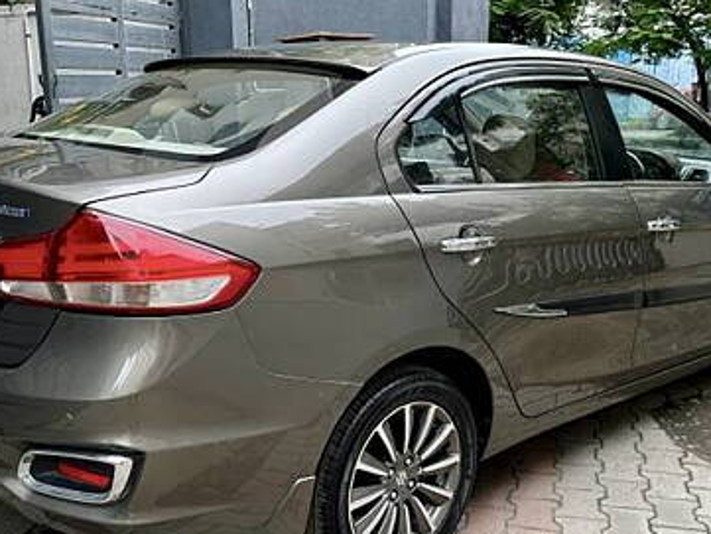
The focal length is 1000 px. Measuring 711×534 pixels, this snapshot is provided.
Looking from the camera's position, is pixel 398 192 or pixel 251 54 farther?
pixel 251 54

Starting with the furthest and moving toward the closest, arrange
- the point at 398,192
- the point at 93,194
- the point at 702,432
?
the point at 702,432 > the point at 398,192 > the point at 93,194

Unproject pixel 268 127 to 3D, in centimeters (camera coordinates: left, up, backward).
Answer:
(25, 40, -290)

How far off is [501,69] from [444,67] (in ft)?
1.07

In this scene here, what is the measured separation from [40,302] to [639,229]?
234 cm

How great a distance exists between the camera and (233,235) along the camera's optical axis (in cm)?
254

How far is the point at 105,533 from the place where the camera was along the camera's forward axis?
248 cm

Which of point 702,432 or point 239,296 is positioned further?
point 702,432

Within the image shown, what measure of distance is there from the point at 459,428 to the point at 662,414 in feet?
6.51

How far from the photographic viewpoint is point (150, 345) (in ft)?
7.93

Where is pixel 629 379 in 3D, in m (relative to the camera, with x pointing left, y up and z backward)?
(-1.11, -0.46, -4.01)

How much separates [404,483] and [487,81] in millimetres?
1414

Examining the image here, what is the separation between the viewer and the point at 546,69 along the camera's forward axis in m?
3.79

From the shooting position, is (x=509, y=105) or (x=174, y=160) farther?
(x=509, y=105)

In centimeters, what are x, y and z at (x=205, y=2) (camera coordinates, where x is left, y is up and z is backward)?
(137, 242, -932)

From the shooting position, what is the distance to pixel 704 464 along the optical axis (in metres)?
4.21

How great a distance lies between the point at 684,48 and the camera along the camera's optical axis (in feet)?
88.5

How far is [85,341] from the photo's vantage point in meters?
2.43

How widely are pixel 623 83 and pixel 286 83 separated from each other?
5.38 feet

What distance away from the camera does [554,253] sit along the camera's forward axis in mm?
3455

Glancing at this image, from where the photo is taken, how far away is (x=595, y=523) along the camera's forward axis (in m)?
3.59

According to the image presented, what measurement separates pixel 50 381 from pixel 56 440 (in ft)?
0.48

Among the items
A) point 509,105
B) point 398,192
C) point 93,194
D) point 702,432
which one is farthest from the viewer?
point 702,432
